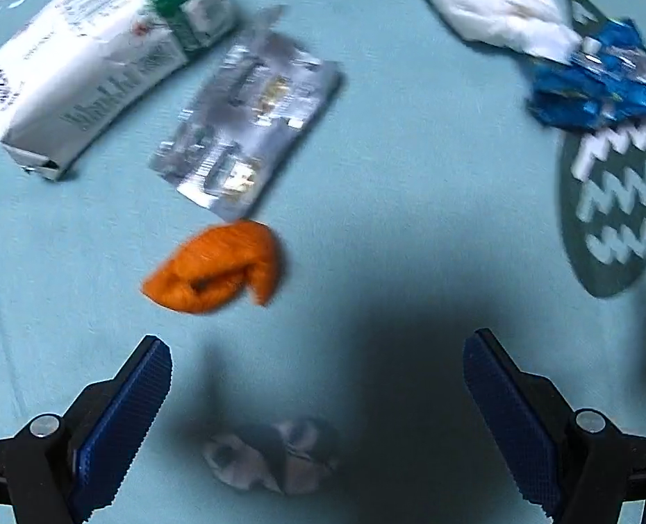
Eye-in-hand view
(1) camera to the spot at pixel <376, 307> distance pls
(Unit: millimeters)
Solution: About 155 millimeters
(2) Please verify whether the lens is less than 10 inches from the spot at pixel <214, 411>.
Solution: Yes
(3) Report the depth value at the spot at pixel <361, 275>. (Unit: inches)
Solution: About 6 inches
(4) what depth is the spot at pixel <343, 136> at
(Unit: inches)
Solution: About 6 inches
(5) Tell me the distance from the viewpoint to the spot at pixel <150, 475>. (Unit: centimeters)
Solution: About 15 centimeters
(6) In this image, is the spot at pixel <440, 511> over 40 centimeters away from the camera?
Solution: No
